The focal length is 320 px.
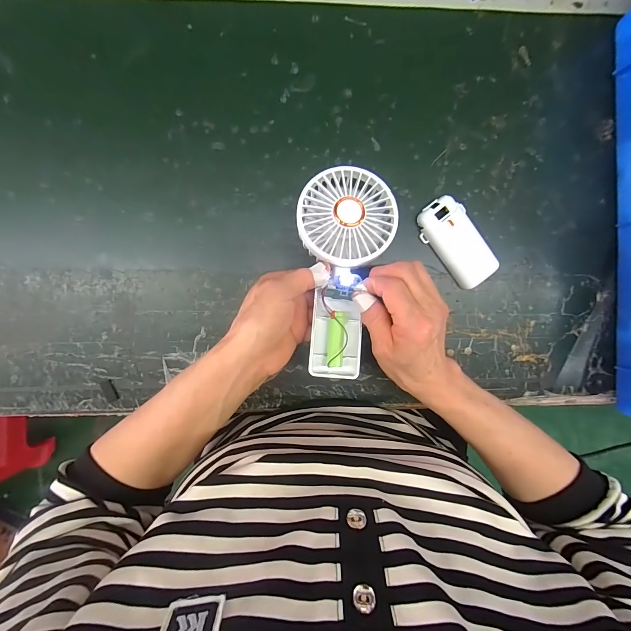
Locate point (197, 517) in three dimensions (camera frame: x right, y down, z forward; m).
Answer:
(-0.072, 0.123, 0.195)

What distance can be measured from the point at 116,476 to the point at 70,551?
0.05m

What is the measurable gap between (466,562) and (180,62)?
455mm

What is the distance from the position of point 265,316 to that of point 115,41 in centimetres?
30.2

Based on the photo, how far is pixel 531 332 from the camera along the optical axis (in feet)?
1.13

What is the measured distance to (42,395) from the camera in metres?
0.32

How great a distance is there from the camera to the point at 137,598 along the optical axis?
0.529 feet

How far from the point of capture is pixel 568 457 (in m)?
0.28

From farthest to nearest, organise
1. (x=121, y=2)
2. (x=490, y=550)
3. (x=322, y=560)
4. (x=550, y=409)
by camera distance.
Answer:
(x=550, y=409), (x=121, y=2), (x=490, y=550), (x=322, y=560)

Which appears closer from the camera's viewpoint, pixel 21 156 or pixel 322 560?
pixel 322 560

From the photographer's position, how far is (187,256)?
0.32 metres

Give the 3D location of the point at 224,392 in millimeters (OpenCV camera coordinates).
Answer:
(-72, 60, 253)

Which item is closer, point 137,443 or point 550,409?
point 137,443

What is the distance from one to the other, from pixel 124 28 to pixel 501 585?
52.0 cm

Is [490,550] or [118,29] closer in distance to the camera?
[490,550]

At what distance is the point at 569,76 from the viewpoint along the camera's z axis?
327mm

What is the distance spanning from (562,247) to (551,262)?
2.1 cm

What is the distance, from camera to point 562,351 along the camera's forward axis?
0.35m

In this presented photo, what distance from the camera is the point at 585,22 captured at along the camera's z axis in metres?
0.32

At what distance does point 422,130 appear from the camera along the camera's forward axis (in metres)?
0.32

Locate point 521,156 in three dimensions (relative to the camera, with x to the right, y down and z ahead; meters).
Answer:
(0.211, -0.162, 0.327)

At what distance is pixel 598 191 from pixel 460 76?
7.39 inches

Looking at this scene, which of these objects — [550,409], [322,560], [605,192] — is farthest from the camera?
[550,409]
